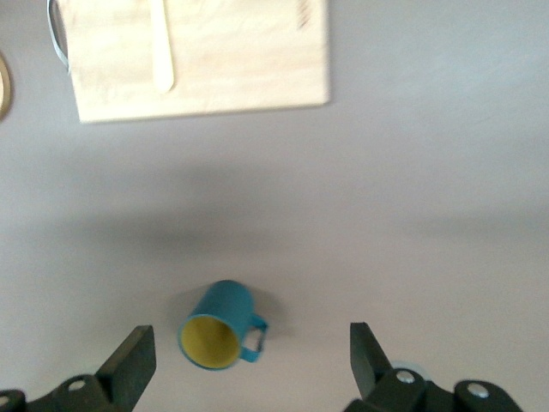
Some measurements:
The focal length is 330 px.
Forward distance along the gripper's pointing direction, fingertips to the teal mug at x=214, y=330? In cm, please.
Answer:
26.5 cm
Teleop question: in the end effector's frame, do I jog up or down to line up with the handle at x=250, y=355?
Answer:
down
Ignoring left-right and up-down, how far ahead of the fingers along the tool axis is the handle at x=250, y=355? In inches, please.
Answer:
9.5 in
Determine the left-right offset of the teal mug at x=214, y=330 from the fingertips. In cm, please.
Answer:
left by 6.9 cm
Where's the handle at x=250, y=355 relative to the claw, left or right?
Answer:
left
